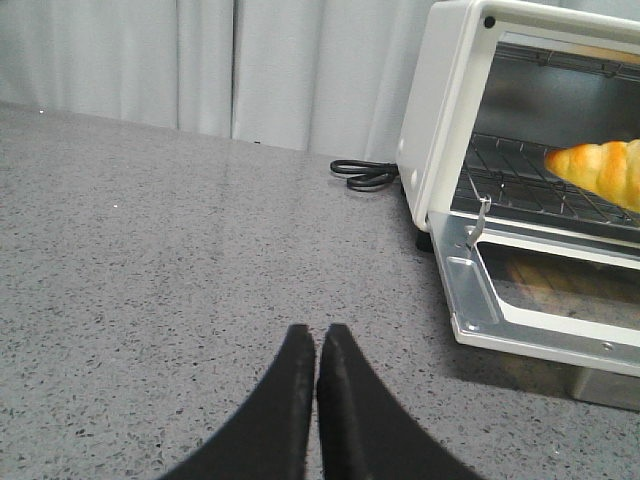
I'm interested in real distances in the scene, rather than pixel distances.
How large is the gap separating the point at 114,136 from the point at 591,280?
52.8 cm

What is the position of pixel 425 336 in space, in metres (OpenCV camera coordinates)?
(0.066, 0.074, 0.312)

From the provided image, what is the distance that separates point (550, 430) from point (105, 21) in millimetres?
635

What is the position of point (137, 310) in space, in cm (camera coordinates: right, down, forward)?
(-10.8, 5.3, 29.2)

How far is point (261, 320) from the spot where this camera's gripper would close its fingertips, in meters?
0.190

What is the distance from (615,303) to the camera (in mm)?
389

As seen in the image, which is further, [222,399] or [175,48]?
[175,48]

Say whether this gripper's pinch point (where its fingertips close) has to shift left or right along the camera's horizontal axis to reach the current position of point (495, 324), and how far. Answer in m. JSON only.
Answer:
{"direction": "right", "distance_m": 0.096}

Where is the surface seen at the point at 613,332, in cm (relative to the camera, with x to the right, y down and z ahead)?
(16.7, 6.4, 28.5)

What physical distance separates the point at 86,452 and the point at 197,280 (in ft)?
0.460

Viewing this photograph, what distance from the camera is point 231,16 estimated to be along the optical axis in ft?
1.992

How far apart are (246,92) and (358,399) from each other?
600 mm

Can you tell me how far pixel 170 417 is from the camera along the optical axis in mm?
224

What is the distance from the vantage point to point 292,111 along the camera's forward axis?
650 millimetres

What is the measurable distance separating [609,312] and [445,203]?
0.146 metres

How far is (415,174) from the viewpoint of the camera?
0.432 meters

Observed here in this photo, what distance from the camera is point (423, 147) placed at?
41.8 centimetres

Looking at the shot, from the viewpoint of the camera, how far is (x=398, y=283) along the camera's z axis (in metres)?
0.368

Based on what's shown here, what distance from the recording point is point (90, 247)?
0.349m

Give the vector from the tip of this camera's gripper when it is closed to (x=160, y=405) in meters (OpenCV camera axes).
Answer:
(-0.074, 0.053, 0.114)

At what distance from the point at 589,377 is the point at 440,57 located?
265mm

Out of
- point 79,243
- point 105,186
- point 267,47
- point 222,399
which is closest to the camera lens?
point 222,399

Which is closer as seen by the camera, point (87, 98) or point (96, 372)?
point (96, 372)

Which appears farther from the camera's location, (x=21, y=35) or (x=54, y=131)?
(x=21, y=35)

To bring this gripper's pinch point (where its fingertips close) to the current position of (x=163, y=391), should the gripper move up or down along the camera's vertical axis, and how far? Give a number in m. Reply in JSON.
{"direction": "down", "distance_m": 0.049}

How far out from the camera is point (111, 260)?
338mm

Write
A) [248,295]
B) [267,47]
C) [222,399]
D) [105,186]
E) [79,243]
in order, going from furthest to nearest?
[267,47] → [105,186] → [79,243] → [248,295] → [222,399]
